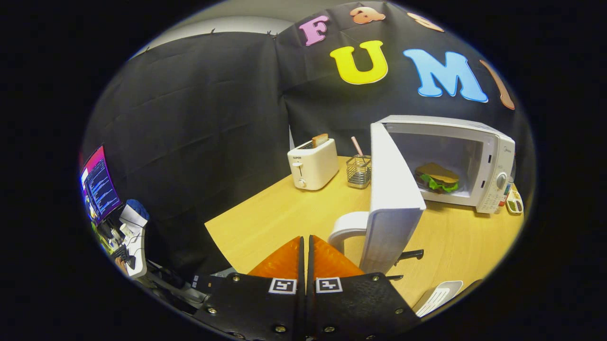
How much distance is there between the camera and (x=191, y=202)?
0.70 metres

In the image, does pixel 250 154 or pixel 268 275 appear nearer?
pixel 268 275

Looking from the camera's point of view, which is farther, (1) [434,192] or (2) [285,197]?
(2) [285,197]

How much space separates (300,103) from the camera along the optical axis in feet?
3.02

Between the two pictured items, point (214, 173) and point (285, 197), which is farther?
point (214, 173)

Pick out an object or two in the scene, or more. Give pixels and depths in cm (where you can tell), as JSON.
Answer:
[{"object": "wooden table", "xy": [265, 213], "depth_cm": 51.8}, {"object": "toy sandwich", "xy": [437, 178], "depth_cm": 28.8}, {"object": "small tray", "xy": [514, 203]}, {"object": "curved white handle", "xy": [346, 228]}, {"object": "white microwave", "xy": [493, 166]}, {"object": "monitor", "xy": [98, 185]}]

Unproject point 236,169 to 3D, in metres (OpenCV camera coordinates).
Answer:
(-0.433, -0.051, 0.871)

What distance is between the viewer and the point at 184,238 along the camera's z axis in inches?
26.49

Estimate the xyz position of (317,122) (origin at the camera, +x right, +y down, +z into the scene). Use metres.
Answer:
(0.062, -0.387, 0.919)

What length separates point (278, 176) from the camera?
1.09 meters

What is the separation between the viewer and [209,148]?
2.399 feet

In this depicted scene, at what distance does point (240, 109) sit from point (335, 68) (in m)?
0.62

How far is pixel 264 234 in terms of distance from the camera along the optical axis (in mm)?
413

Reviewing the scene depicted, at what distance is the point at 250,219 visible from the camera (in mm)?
501

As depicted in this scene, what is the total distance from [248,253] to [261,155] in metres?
0.75

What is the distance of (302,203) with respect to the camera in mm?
523

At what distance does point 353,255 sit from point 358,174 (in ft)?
1.09

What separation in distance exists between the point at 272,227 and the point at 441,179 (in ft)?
1.62
